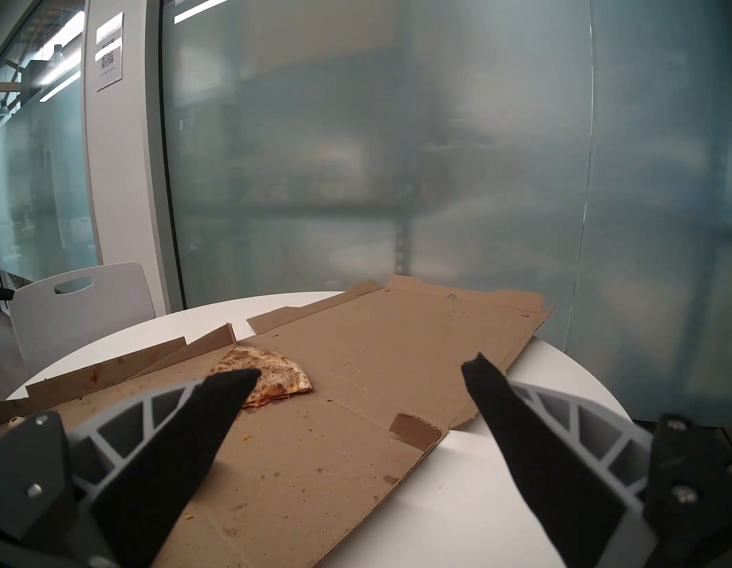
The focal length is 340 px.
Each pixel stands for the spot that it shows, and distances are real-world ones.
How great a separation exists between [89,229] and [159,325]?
140.3 cm

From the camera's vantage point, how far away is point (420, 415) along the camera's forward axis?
391 millimetres

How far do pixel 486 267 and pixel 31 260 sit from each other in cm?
310.9

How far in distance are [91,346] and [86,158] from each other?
1240mm

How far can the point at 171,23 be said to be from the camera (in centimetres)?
102.8

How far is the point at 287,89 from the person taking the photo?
92.1 cm

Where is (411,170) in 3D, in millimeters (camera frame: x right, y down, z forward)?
(116, -288, 845)

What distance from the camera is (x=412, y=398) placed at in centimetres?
42.2

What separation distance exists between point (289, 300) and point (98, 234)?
1.208 meters

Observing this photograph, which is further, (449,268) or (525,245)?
(449,268)

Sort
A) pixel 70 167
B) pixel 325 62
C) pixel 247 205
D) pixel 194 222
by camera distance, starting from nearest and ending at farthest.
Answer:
pixel 325 62 → pixel 247 205 → pixel 194 222 → pixel 70 167

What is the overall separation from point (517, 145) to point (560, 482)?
2.673 feet

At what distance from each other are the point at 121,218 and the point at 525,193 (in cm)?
148.0

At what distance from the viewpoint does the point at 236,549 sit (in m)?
0.220

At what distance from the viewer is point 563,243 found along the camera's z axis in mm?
745

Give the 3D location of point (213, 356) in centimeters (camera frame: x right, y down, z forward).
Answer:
(-25.2, 12.0, 53.5)

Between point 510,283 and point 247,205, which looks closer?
point 510,283

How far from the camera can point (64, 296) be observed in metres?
0.910

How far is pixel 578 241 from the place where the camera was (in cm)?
73.0

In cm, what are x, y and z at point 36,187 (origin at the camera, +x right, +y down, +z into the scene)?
(-218.7, -64.9, 180.6)

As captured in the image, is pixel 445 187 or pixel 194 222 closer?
pixel 445 187

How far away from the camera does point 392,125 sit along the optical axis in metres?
0.833

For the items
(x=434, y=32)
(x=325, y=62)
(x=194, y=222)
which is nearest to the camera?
(x=434, y=32)
